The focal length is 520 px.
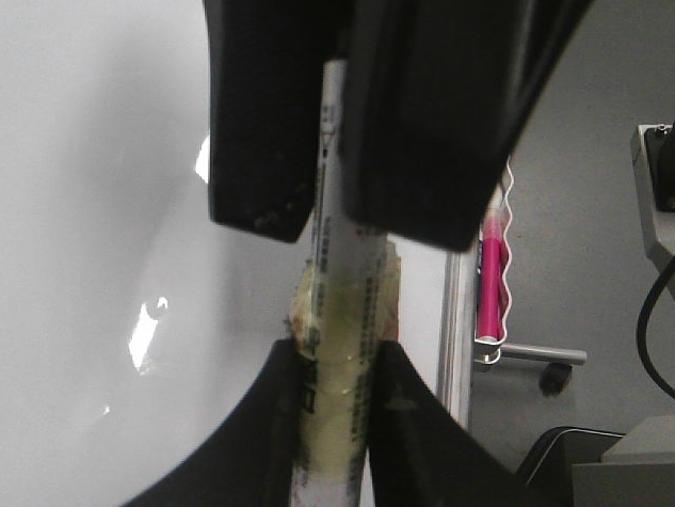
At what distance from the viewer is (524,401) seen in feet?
3.204

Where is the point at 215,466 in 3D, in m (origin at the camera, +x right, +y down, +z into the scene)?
(-0.016, 0.027, 0.070)

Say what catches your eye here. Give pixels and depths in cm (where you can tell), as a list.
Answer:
- taped marker barrel [344,316]: 10.1 cm
- white wire holder [493,273]

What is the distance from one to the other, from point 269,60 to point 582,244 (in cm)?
114.7

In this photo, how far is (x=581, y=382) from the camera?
983 millimetres

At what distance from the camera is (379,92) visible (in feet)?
0.223

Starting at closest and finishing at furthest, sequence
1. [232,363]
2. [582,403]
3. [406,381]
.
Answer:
1. [406,381]
2. [232,363]
3. [582,403]

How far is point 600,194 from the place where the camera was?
1.163 meters

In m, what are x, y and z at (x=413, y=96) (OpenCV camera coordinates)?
(0.010, -0.020, 0.068)

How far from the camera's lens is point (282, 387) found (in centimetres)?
9.2

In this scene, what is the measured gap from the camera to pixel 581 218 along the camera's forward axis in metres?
1.141

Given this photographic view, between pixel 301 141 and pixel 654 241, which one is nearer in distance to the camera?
pixel 301 141

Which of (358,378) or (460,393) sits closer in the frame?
(358,378)

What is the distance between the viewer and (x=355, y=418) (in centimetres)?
10.5

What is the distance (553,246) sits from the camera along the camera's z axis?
44.07 inches

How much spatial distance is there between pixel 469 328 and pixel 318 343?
0.168 metres

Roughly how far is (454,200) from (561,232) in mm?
1158
